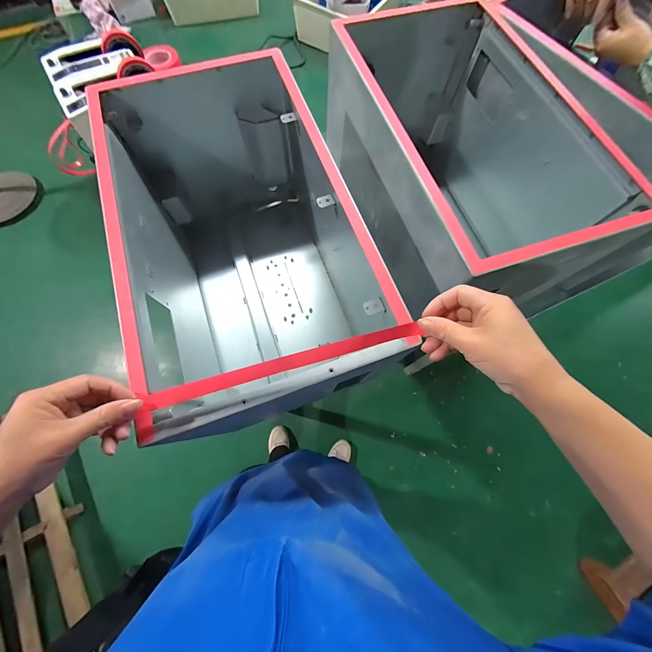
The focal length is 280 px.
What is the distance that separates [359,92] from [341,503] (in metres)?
0.653

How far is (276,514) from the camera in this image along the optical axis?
31.3 cm

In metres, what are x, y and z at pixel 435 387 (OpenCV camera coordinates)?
(0.513, 0.290, 1.300)

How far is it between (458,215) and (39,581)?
1.954m

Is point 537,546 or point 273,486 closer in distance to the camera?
point 273,486

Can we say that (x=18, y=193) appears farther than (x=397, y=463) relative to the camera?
Yes

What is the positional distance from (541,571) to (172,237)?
1.571m

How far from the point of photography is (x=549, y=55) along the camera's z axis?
1.523 ft

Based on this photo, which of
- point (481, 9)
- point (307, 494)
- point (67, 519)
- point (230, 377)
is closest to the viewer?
point (230, 377)

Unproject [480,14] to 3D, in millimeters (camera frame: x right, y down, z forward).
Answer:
(299, -603, 535)

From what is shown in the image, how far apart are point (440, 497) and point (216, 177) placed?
144.2cm

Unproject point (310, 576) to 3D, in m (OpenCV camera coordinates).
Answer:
(-0.012, 0.189, 0.208)

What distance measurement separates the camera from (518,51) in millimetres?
490

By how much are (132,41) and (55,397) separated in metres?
1.014

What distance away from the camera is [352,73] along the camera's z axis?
0.478 metres

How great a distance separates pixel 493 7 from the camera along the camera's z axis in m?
0.509

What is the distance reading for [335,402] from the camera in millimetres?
1243

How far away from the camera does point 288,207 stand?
0.752 m

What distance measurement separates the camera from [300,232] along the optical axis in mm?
794

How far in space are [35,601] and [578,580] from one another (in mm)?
1931

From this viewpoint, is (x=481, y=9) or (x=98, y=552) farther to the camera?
(x=98, y=552)

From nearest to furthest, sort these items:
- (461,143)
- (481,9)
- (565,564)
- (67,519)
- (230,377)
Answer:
(230,377)
(481,9)
(461,143)
(565,564)
(67,519)

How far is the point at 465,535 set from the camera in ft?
3.616
